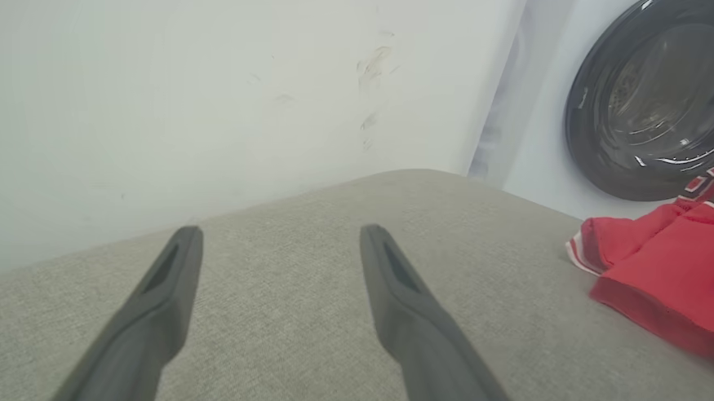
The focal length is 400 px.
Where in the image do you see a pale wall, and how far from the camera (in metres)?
(20, 50), 0.303 metres

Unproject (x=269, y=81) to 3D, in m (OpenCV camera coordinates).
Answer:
(-0.117, -0.161, 0.525)

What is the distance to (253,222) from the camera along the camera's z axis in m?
0.34

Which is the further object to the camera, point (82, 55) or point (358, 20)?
point (358, 20)

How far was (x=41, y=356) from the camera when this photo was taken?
0.17m

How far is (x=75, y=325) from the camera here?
0.19 meters

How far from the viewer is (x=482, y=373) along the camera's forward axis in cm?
7.0

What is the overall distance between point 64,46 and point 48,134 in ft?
0.28

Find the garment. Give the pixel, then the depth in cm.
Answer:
[697,287], 30.4 cm

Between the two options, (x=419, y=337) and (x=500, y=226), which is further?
(x=500, y=226)

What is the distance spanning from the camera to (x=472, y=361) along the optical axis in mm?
72

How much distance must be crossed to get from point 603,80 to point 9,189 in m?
1.02

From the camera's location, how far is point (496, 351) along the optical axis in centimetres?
24.2

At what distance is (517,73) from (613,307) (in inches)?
27.82

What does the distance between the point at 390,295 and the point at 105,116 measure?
41.0cm

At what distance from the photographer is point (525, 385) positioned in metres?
0.22

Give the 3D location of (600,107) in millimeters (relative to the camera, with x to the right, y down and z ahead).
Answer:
(496, -191, 897)

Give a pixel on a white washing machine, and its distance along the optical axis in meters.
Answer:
(550, 90), 0.897 meters

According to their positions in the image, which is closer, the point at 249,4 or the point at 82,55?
the point at 82,55

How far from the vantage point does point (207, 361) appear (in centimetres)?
19.1
